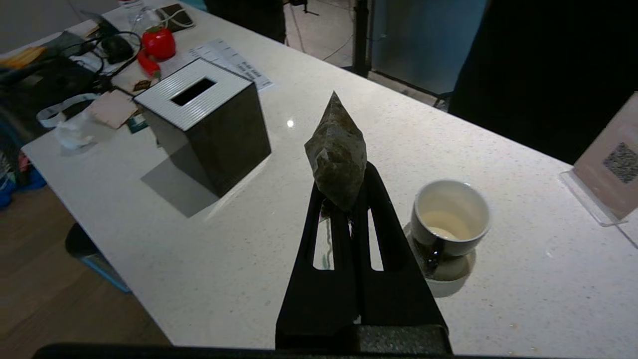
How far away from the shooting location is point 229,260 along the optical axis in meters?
0.468

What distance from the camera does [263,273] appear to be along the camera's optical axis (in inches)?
17.71

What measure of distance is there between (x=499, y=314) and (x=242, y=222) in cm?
37.3

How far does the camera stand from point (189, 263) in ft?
1.539

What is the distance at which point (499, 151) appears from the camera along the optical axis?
55.0 centimetres

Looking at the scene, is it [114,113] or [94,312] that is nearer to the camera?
[114,113]

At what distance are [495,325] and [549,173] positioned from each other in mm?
273

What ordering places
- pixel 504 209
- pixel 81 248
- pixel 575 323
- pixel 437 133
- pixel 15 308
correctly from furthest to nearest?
pixel 15 308 → pixel 81 248 → pixel 437 133 → pixel 504 209 → pixel 575 323

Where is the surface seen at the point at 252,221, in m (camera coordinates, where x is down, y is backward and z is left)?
(0.064, -0.505, 0.107)

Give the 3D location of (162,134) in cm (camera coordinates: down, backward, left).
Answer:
(-7.3, -51.1, 25.4)

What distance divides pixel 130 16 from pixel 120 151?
0.627 m

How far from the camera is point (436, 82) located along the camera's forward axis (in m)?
1.758

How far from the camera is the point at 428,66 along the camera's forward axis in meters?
1.702

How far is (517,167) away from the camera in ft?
1.718

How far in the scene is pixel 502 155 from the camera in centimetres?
54.3

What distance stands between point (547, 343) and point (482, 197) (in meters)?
0.178

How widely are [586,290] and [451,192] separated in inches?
8.00

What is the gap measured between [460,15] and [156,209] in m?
1.452

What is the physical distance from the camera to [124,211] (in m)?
0.537

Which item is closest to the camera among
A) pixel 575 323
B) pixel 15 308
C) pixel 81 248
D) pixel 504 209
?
pixel 575 323

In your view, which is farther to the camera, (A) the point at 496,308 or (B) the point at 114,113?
(B) the point at 114,113

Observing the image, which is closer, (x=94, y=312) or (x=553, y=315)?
(x=553, y=315)

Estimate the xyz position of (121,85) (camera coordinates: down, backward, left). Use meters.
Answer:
(-0.235, -0.787, 0.494)
